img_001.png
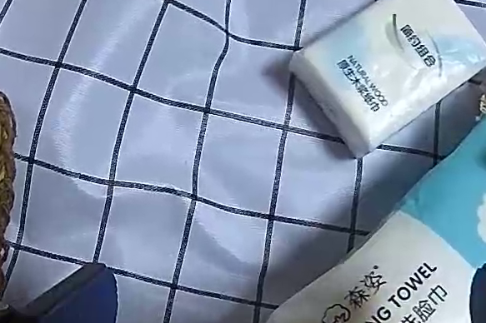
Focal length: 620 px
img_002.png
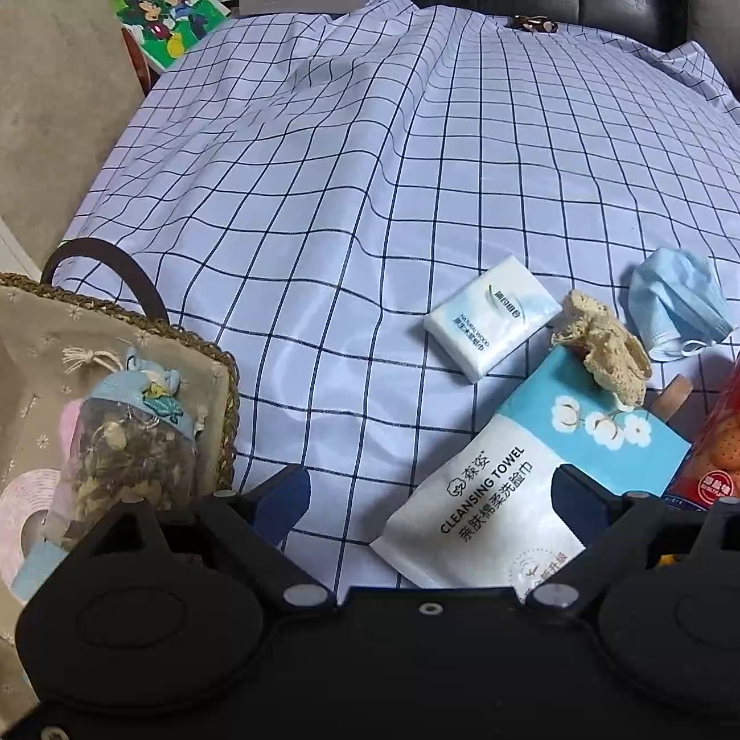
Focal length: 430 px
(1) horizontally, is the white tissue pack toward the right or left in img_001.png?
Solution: right
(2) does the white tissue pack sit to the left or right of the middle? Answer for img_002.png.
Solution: right
